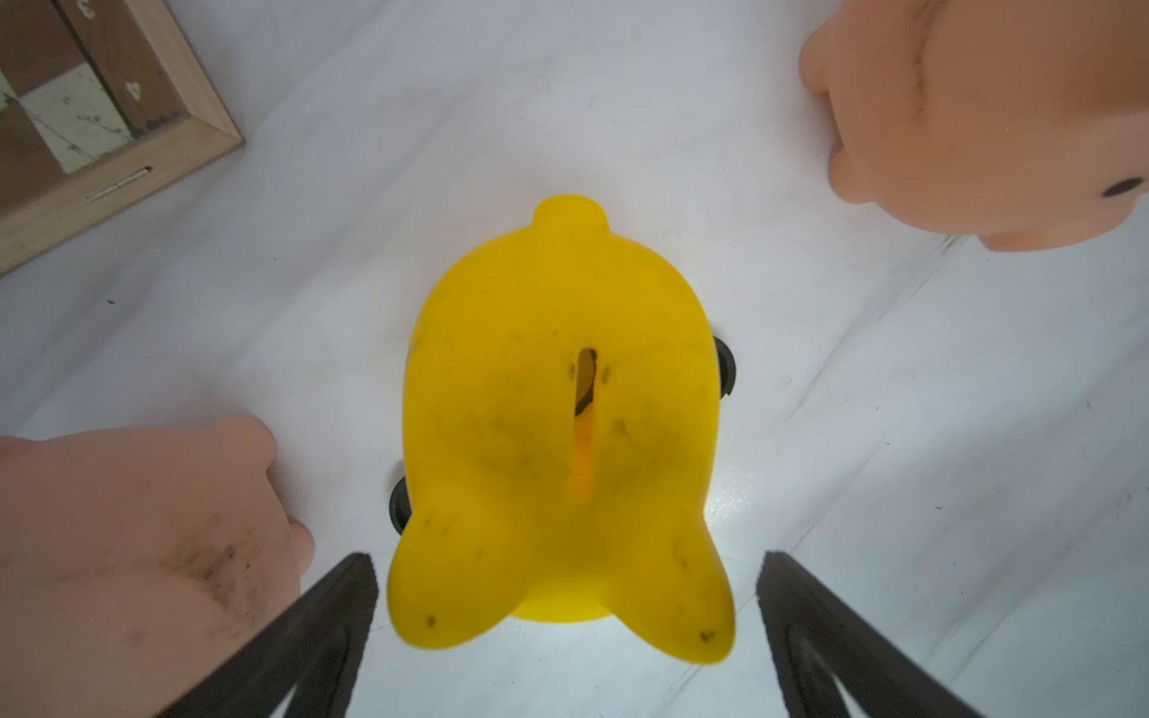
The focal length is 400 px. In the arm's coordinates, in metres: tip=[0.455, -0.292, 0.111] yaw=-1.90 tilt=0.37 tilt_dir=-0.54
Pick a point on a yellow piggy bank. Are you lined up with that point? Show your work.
Yellow piggy bank: at (560, 435)
Where the gripper would land: (569, 577)
Gap right in the picture ≈ -0.002 m
Gap up in the picture ≈ 0.034 m
Picture right, in the arm's axes = (cos(yaw), sin(yaw)) = (cos(-1.90), sin(-1.90)) = (-0.323, -0.946)
Picture up, in the arm's axes = (-sin(yaw), cos(yaw)) = (0.946, -0.323)
Move = gap right × picture right + gap up × picture up = -0.002 × (-0.323, -0.946) + 0.034 × (0.946, -0.323) = (0.033, -0.009) m
Goal = tip + move = (0.455, -0.292) + (0.033, -0.009) = (0.488, -0.301) m
Distance to move = √(0.033² + (-0.009)²) = 0.034 m
Lined up (within 0.02 m)? 0.034 ≥ 0.02, so no
